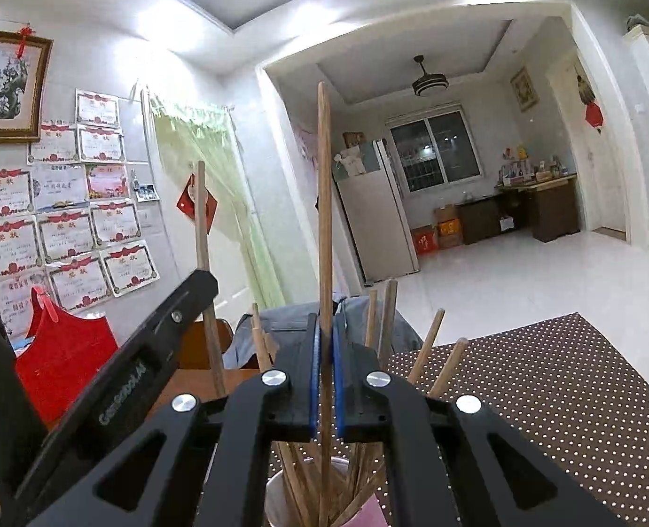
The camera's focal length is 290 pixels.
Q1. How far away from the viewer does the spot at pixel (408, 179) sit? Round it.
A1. 4.5 m

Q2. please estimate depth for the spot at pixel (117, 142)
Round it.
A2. 1.3 m

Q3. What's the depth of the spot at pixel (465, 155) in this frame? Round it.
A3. 4.1 m

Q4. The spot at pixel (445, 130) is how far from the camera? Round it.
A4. 4.1 m

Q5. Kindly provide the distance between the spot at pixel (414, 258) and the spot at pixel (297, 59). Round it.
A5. 3.0 m

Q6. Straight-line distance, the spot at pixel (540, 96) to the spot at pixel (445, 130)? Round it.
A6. 1.8 m

